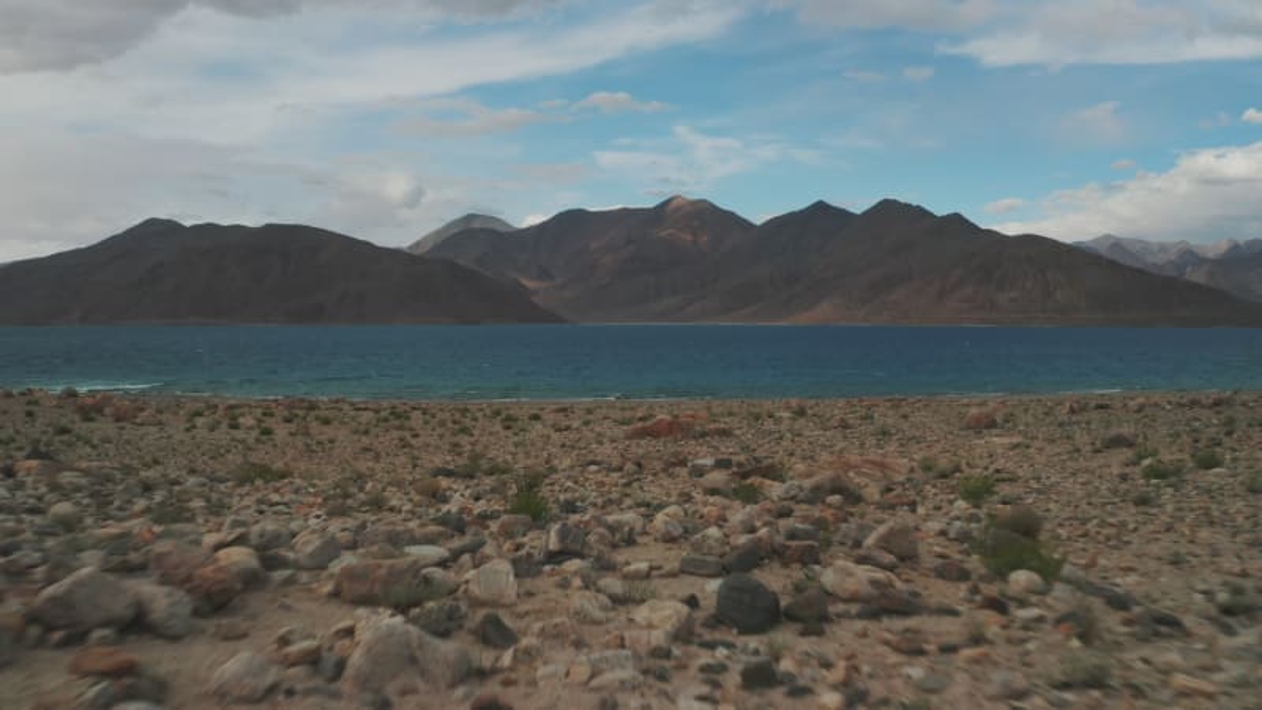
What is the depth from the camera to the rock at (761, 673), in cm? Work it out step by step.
Edges: (739, 674), (779, 674)
Actual size across the line of sight: about 24.1 cm
Size in the image = 779 - 739 = 40 px
Focal length: about 810 px
Distance from the camera = focal length * actual size / size in the image = 810 * 24.1 / 40 = 488.0 cm
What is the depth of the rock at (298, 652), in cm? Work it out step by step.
Edges: (278, 653), (322, 650)
Actual size across the line of sight: about 25.1 cm
Size in the image = sqrt((322 - 278)^2 + (653 - 650)^2) = 44 px
Distance from the camera = focal length * actual size / size in the image = 810 * 25.1 / 44 = 462.1 cm
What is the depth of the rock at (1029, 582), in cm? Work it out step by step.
Edges: (1006, 582), (1046, 582)
Actual size across the line of sight: about 33.2 cm
Size in the image = 1046 - 1006 = 40 px
Distance from the camera = focal length * actual size / size in the image = 810 * 33.2 / 40 = 672.3 cm
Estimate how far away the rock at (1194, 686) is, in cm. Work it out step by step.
Edges: (1169, 681), (1219, 691)
Actual size across the line of sight: about 30.8 cm
Size in the image = sqrt((1219 - 1169)^2 + (691 - 681)^2) = 51 px
Distance from the camera = focal length * actual size / size in the image = 810 * 30.8 / 51 = 489.2 cm
